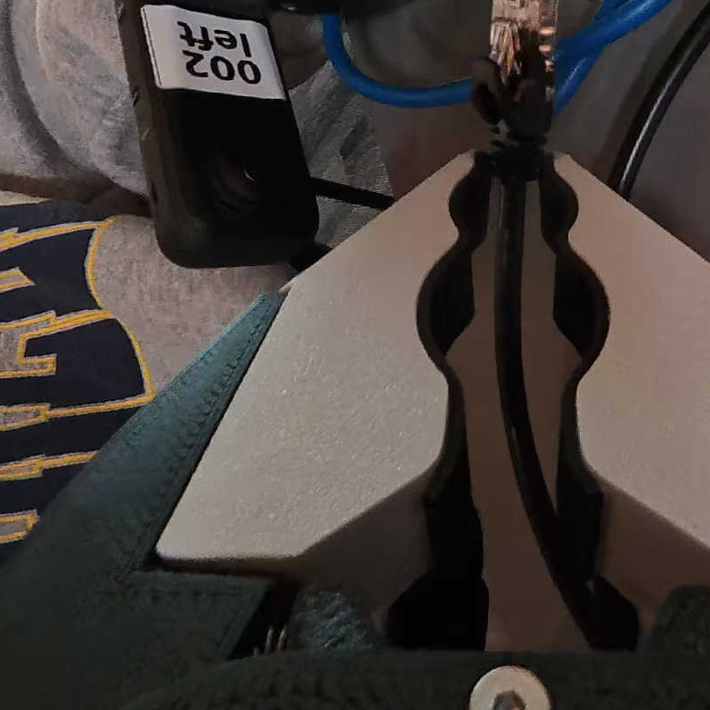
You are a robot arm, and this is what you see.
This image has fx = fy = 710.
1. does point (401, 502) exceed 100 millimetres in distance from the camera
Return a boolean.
False
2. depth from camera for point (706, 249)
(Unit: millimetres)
146 millimetres
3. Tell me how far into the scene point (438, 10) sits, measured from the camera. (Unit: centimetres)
24.9 centimetres
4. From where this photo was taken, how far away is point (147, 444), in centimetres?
8.5 centimetres
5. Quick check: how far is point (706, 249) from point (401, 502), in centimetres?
11.0 centimetres
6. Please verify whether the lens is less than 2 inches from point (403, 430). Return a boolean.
False
